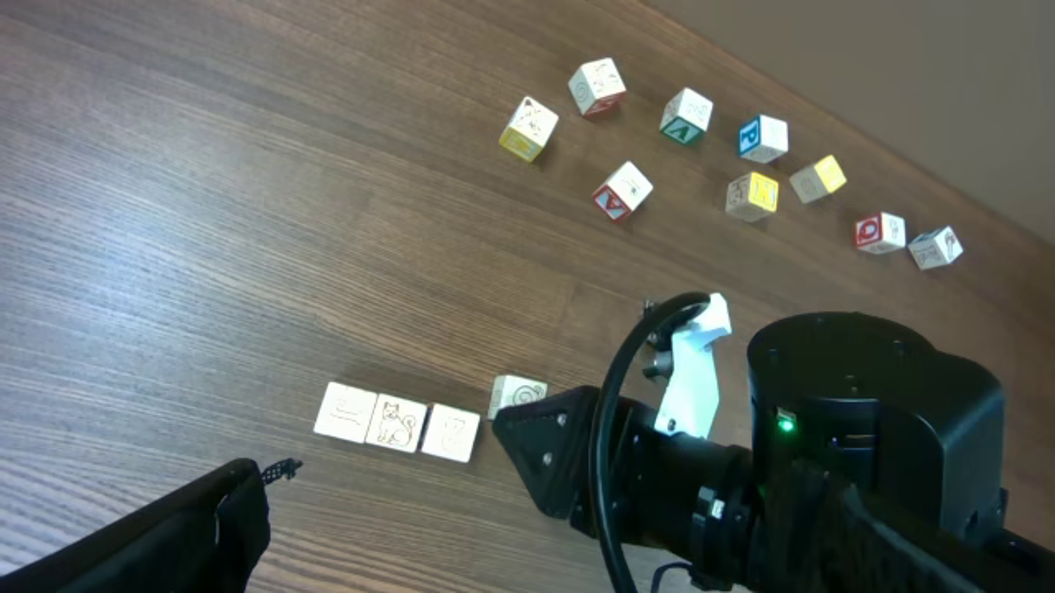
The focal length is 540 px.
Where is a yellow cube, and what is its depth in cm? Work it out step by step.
Location: (752, 190)
Opposite edges: (751, 173), (751, 221)
Apparent size = 221 - 173 = 48 px
Actual size: about 4.2 cm
Depth = focal length * actual size / apparent size = 540 * 4.2 / 48 = 47.2 cm
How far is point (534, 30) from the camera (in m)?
0.443
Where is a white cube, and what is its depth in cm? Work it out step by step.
Location: (449, 442)
Opposite edges: (427, 427), (474, 439)
Apparent size = sqrt((474 - 427)^2 + (439 - 427)^2) = 49 px
Actual size: about 3.0 cm
Depth = focal length * actual size / apparent size = 540 * 3.0 / 49 = 33.1 cm
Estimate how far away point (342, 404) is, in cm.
31.2
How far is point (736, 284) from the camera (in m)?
0.465
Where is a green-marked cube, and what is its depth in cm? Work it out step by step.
Location: (686, 114)
Opposite edges: (666, 106), (706, 126)
Apparent size = sqrt((706 - 666)^2 + (126 - 106)^2) = 45 px
Actual size: about 3.8 cm
Depth = focal length * actual size / apparent size = 540 * 3.8 / 45 = 45.6 cm
